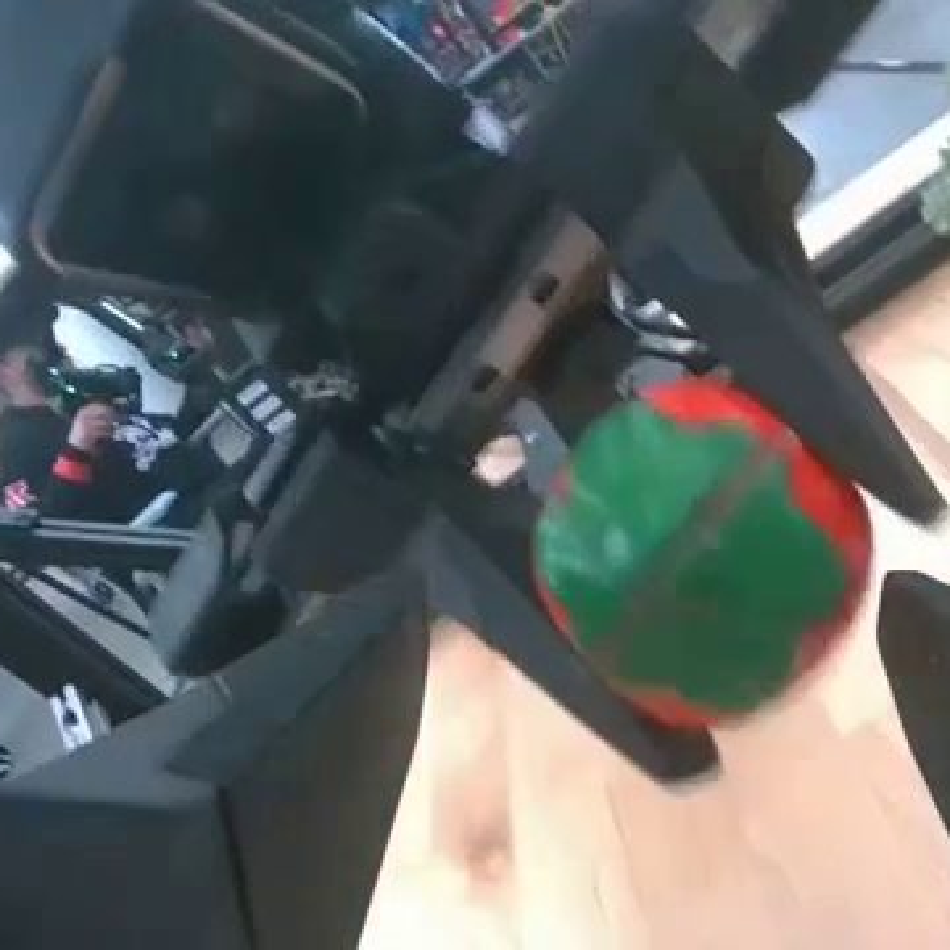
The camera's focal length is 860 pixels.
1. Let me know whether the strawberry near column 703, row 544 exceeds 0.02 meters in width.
yep
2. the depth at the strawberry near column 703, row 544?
10.0 centimeters, roughly.
